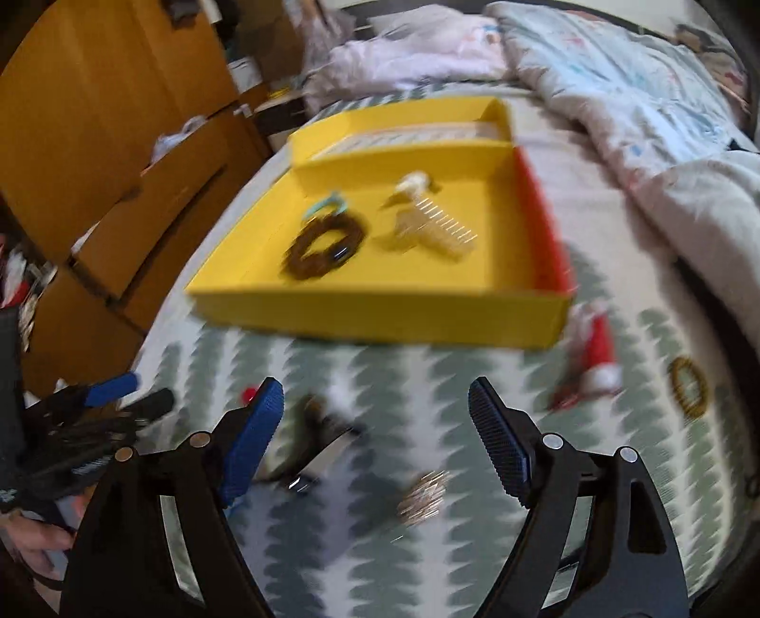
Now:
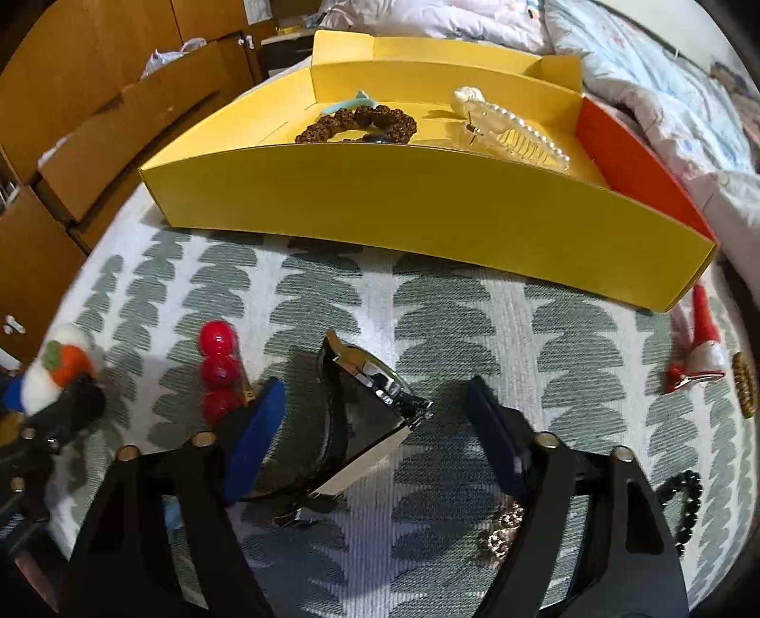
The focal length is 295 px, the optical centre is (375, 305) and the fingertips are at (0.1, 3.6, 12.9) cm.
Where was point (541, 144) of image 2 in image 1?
[453, 230]
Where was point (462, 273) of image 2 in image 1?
[391, 343]
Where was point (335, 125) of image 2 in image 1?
[311, 235]
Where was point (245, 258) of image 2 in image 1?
[265, 345]
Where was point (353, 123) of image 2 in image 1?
[323, 231]
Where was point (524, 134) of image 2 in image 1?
[440, 225]
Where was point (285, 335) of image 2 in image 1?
[293, 390]
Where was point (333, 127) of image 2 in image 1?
[310, 237]
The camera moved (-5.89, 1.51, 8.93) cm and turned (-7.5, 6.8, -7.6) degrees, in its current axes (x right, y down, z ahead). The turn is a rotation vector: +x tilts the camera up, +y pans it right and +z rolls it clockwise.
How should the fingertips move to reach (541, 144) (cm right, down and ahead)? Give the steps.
In image 1: (453, 230)
Lens distortion: too large to triangulate
Depth ≈ 14.8 cm
Right of the camera ≈ 10.8 cm
Down from the camera ≈ -10.5 cm
From the fingertips = (right, down, depth) - fingertips = (10.8, -10.5, 14.8) - (0.1, 3.6, 12.9) = (10.7, -14.1, 1.9) cm
Would the fingertips close on that exact spot? no
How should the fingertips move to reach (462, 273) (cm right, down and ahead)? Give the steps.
In image 1: (391, 343)
Lens distortion: small
Without the rotation = (391, 343) rotated by (7.5, -6.8, 7.6) degrees = (353, 304)
Disparity in x = 353 - 462 = -109 px
Pixels from centre = 353 - 375 = -22 px
Depth = (focal length * move right - pixels from centre * move ahead) / disparity = (295 * (-5.89) - (-22) * 8.93) / (-109) = (-1737.55 - (-196.46)) / (-109) = -1541.09 / (-109) = 14.1 cm
Right of the camera ≈ 4.3 cm
Down from the camera ≈ -1.6 cm
From the fingertips = (right, down, depth) - fingertips = (4.3, -1.6, 14.1) - (0.1, 3.6, 12.9) = (4.2, -5.2, 1.2) cm
Would the fingertips close on that exact spot? no
